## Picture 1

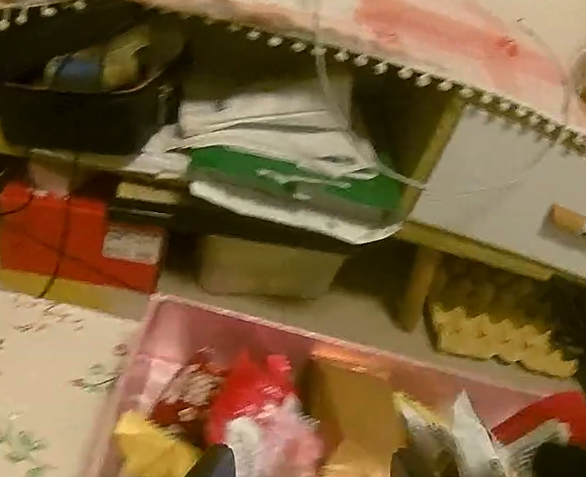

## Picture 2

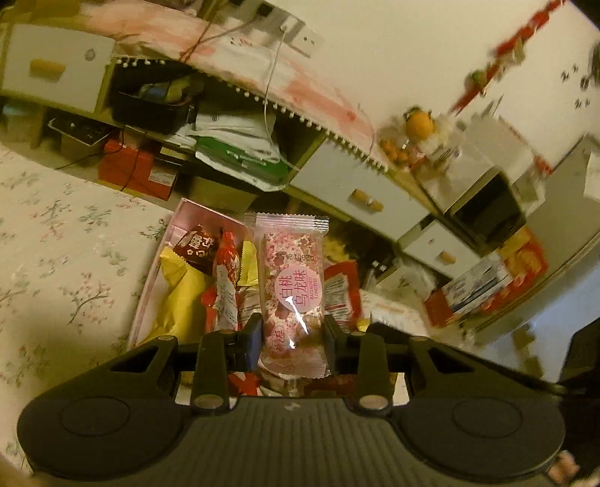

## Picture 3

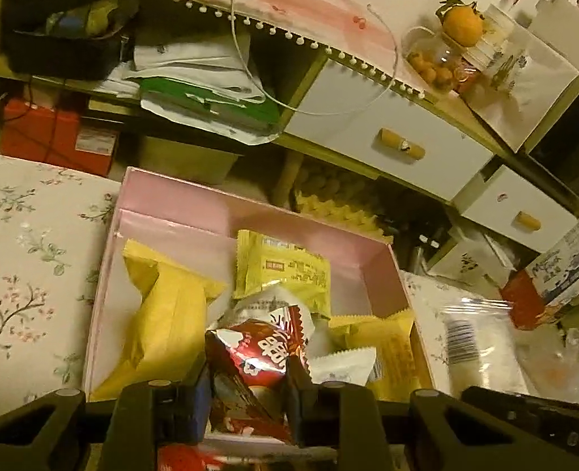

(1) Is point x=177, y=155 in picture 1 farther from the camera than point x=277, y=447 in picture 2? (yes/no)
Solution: Yes
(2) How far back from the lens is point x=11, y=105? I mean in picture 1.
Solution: 606 mm
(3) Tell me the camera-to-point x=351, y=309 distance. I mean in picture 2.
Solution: 280 mm
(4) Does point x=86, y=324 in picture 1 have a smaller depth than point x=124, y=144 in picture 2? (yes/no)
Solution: Yes
